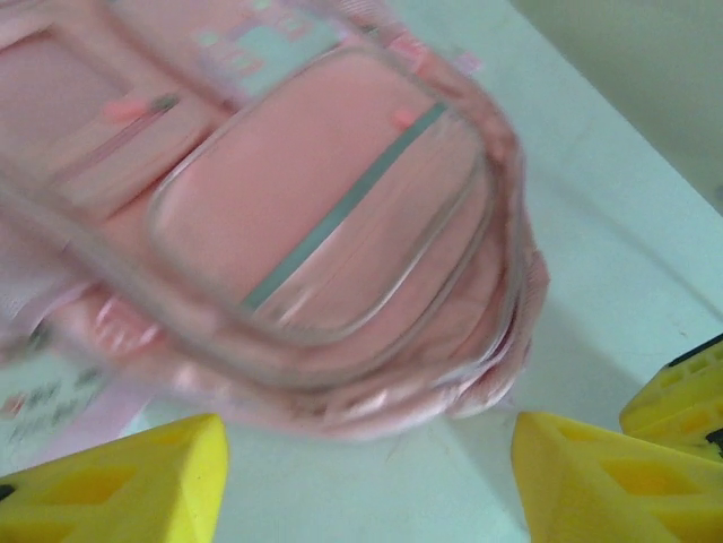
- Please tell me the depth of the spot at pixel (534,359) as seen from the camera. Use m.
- That's 0.359 m.
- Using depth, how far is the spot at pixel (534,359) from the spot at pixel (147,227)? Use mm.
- It's about 299 mm.
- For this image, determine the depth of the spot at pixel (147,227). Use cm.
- Depth: 25.2 cm.
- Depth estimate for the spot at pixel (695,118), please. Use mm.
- That's 534 mm.
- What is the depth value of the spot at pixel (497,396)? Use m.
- It's 0.279 m away.
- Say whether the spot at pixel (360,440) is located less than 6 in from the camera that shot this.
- Nope.
